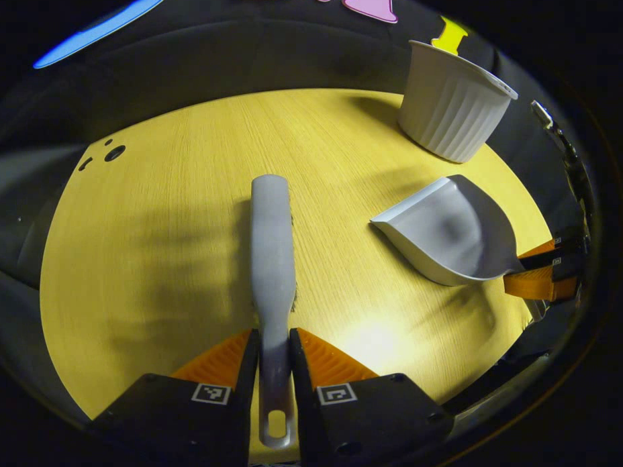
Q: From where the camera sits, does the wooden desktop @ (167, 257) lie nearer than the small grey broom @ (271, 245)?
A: No
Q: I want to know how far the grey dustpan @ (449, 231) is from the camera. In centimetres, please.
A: Roughly 24.7 centimetres
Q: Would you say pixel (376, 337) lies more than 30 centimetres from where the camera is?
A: No
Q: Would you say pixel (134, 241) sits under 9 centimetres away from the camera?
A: No
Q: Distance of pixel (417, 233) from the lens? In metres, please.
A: Roughly 0.239 metres
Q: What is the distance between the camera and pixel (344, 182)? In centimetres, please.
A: Roughly 25.8 centimetres
